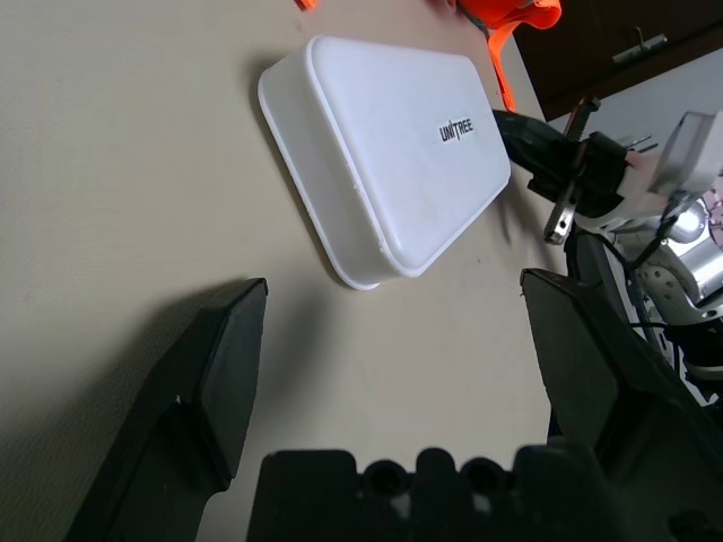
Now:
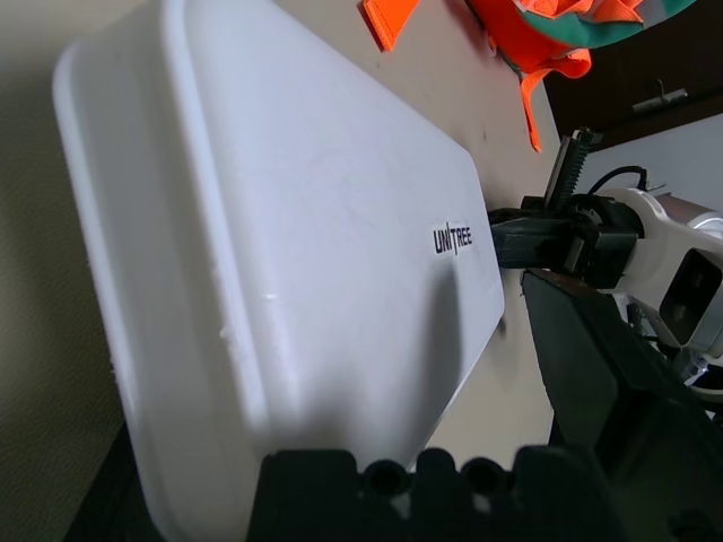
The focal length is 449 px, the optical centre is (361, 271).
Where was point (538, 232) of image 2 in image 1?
moved
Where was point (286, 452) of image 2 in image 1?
on the gripper
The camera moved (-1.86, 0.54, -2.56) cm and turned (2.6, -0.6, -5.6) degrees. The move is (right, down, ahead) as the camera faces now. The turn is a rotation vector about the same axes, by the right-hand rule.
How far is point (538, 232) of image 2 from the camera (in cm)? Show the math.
Match in image 1: it moved, so can't triangulate
Depth by eye ≈ 25.2 cm
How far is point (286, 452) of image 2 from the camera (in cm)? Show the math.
Match in image 1: it moves with the camera, so can't triangulate
Depth by eye ≈ 6.6 cm
